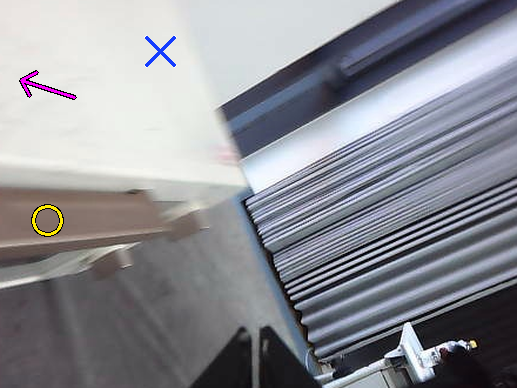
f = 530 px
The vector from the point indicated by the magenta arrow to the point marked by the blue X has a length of 0.171 m.
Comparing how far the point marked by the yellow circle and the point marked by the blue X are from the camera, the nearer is the point marked by the yellow circle.
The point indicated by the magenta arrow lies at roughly 0.205 m from the camera.
